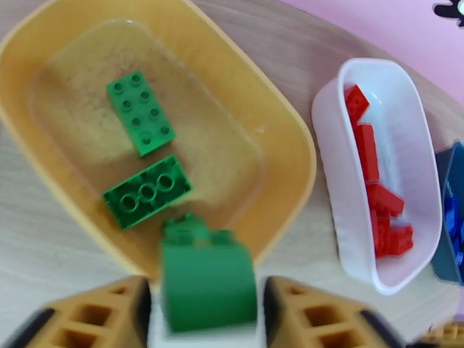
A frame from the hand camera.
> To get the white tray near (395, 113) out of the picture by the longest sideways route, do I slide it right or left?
Left.
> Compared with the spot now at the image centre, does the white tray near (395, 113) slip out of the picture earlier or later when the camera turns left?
Earlier.
